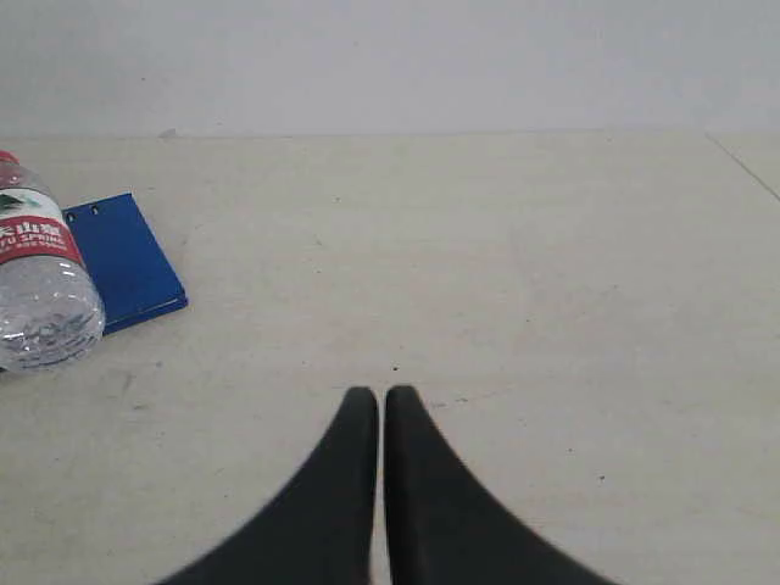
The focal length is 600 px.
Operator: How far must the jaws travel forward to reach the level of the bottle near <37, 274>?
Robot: approximately 21.6 cm
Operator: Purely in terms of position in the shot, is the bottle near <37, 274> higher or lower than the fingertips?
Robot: higher
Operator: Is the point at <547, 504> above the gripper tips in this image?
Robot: no
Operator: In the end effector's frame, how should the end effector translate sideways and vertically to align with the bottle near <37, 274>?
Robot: 19.2 cm left; 5.0 cm down
